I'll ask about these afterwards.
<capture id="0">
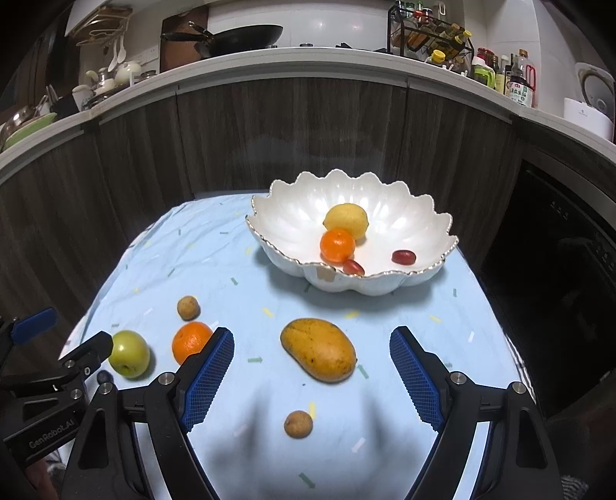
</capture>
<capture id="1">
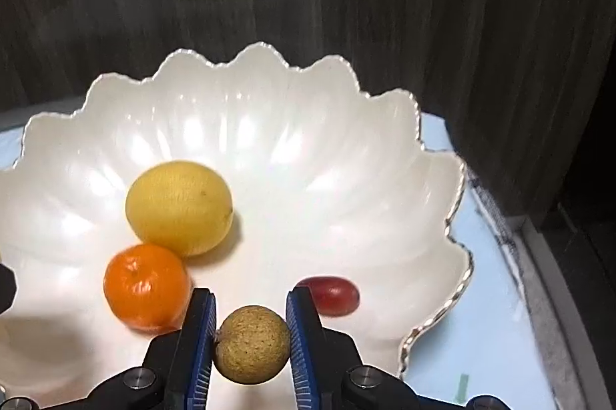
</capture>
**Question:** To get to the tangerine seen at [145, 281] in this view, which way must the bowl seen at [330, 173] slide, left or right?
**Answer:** left

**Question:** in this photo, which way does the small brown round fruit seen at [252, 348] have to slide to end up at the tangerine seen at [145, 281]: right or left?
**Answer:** left

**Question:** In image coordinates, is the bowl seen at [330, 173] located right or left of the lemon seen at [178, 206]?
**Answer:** right

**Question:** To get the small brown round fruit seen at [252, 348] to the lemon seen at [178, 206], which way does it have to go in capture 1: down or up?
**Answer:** up

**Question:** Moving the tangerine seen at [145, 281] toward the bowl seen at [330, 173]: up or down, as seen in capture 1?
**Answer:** up

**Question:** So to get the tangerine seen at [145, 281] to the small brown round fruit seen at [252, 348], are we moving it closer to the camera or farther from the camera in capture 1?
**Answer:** closer

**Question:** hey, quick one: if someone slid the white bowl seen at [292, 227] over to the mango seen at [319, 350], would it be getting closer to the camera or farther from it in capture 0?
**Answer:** closer

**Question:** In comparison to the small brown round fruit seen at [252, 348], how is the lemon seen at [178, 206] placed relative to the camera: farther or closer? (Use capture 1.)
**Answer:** farther

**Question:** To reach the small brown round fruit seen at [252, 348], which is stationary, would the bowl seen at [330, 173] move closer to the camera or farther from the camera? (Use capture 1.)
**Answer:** closer

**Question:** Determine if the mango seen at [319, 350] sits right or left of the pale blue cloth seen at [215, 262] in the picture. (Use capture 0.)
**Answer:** right

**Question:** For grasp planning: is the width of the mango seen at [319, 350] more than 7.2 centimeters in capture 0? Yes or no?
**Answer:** no

